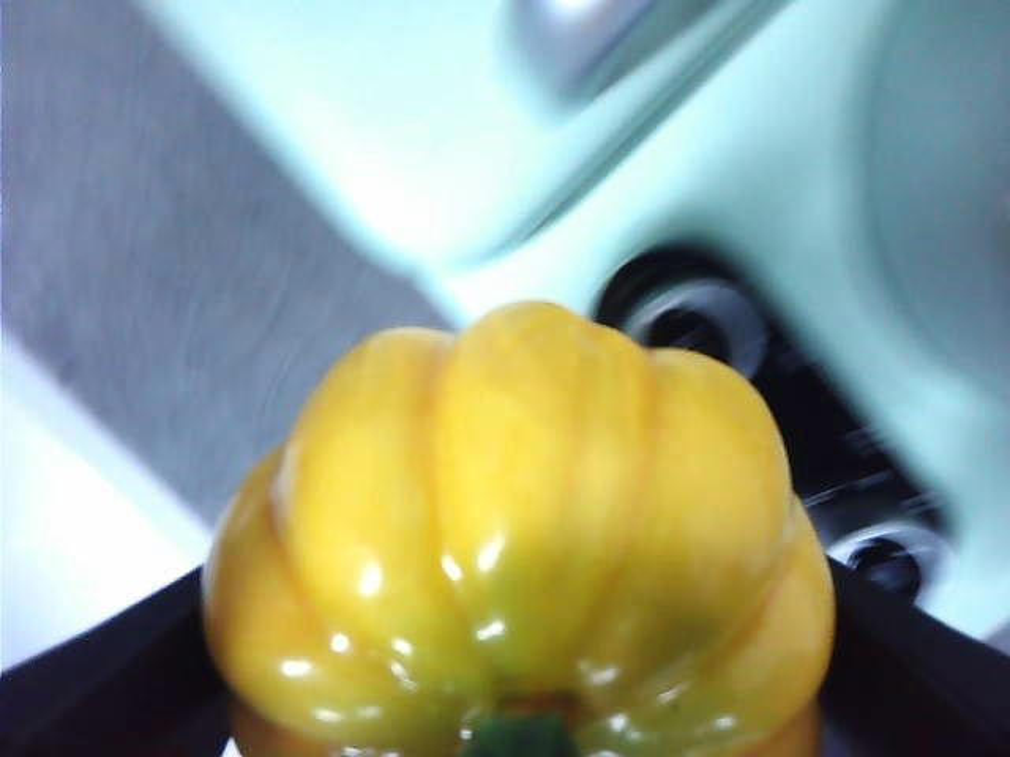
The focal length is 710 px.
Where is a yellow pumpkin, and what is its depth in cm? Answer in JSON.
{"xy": [524, 513], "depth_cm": 7.0}
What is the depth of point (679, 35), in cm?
15.2
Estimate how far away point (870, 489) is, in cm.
20.4
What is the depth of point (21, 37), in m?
0.25
